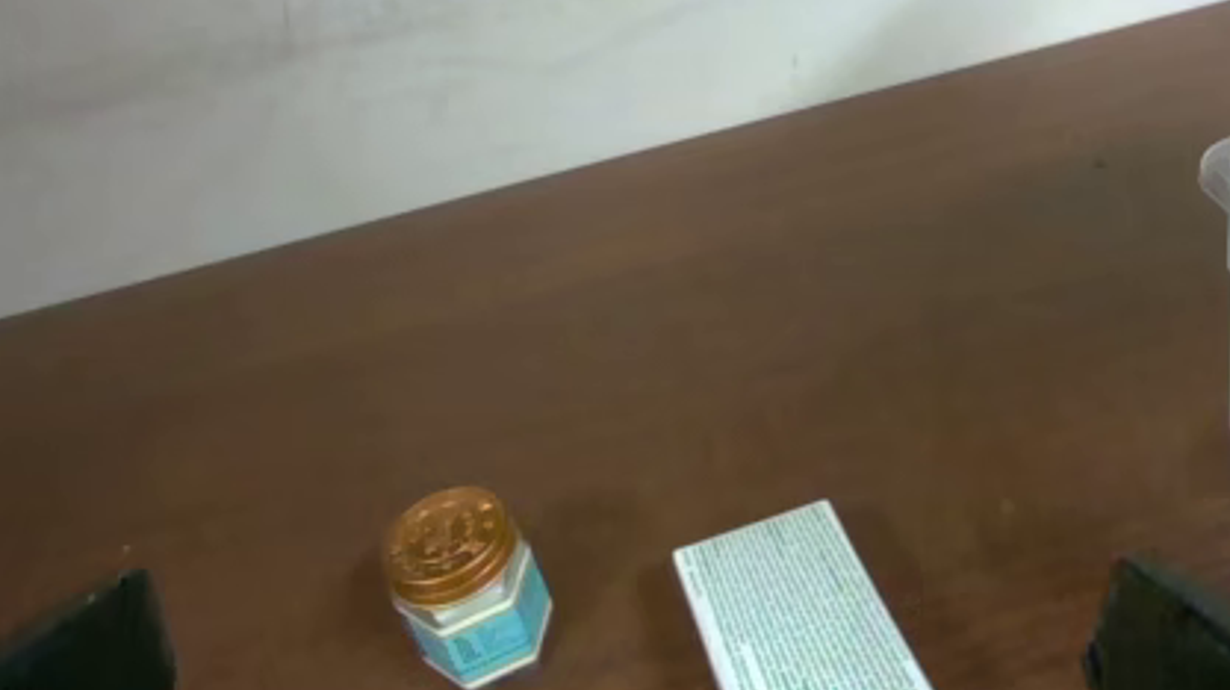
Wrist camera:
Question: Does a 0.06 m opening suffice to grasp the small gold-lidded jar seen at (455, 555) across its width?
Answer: Yes

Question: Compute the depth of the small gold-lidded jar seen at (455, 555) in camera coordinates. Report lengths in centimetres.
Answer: It's roughly 27.9 cm from the lens.

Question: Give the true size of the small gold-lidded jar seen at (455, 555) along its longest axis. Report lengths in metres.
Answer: 0.059 m.

